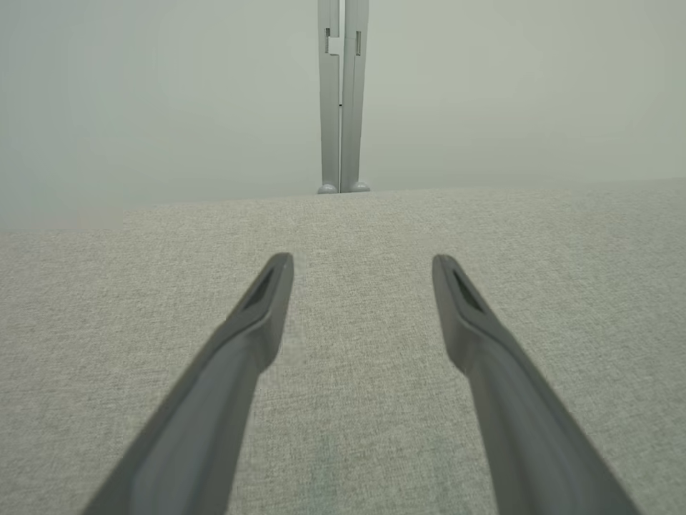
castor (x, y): Not in frame
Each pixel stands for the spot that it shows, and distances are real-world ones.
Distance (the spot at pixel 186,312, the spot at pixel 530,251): 25.6 centimetres
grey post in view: Yes
